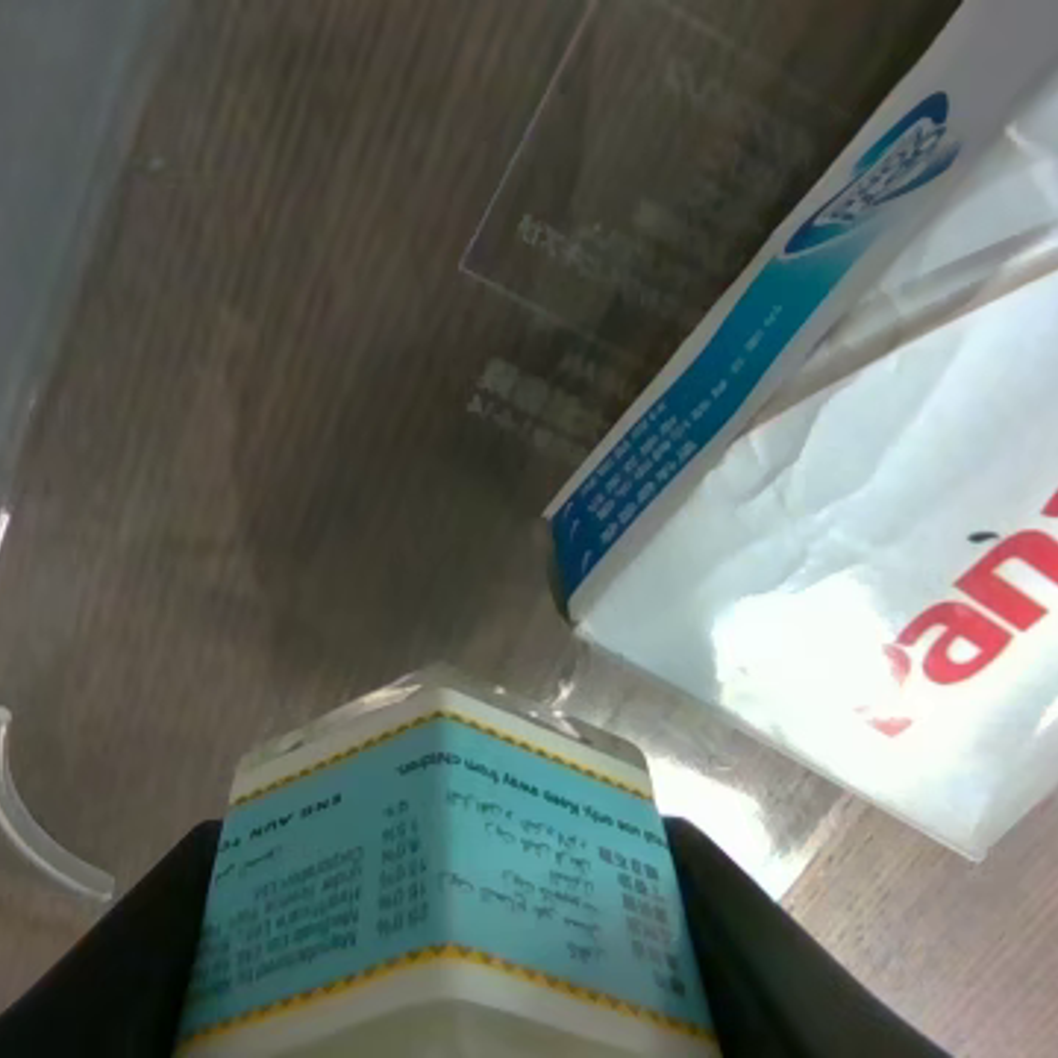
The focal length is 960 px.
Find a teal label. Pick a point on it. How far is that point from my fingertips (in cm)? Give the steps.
Where the fingertips would meet: pixel (446, 870), depth ≈ 9.5 cm
Teal label: pixel (448, 847), depth ≈ 7.0 cm
Forward = object depth - fingertip depth = 7.0 - 9.5 = -2.5 cm
Right of the fingertips ≈ 0.0 cm
Down from the fingertips ≈ -1.1 cm
Distance = sqrt(forward^2 + right^2 + down^2) = sqrt((-2.5)^2 + 0.0^2 + (-1.1)^2) = 2.7 cm
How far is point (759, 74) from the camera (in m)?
0.087
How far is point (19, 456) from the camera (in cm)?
10.1
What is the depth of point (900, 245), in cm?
6.1
